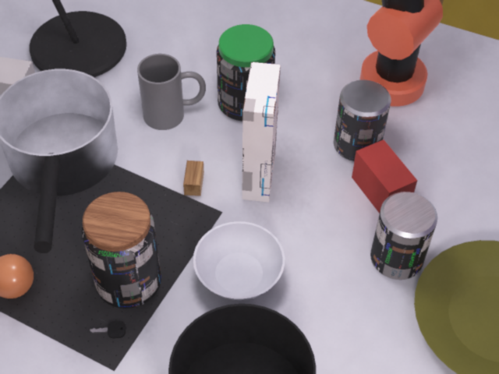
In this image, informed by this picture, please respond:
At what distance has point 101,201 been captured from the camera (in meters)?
1.026

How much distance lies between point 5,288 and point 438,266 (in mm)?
577

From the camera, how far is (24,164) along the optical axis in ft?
3.835

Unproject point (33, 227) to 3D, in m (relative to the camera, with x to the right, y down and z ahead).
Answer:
(-0.307, 0.058, 1.183)

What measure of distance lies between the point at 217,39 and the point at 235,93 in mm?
206

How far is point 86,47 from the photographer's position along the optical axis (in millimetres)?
1388

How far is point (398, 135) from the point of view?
4.269 feet

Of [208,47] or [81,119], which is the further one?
[208,47]

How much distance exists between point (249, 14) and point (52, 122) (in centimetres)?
40.8

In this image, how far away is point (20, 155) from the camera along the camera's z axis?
3.782 feet

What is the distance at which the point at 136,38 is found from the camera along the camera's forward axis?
4.688 feet

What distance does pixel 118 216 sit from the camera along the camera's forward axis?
1.011m

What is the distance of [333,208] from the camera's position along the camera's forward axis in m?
1.212

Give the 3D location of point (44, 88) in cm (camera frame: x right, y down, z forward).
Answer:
(-31.2, -15.0, 126.4)

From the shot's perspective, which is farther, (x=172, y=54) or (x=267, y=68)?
(x=172, y=54)

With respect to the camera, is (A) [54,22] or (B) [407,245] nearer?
(B) [407,245]

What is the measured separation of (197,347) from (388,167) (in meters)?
0.377
